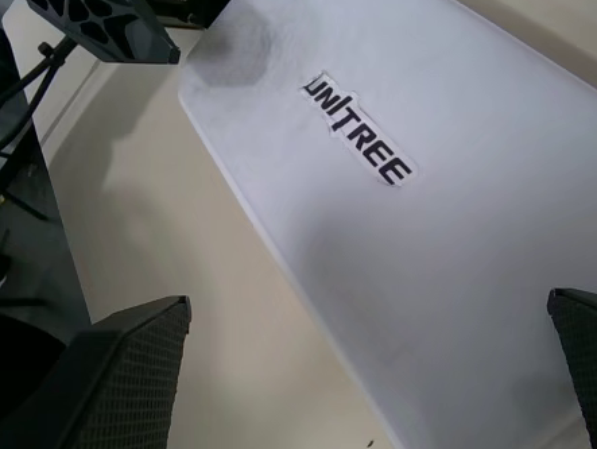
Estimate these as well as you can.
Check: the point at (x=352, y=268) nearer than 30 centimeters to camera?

Yes.

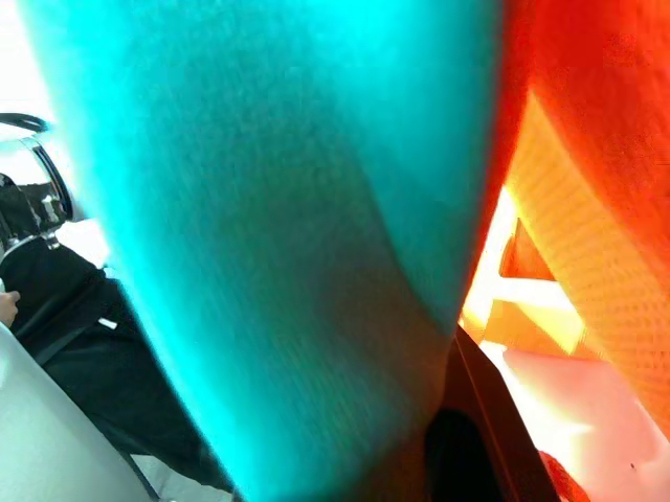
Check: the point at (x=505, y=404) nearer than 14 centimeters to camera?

Yes.

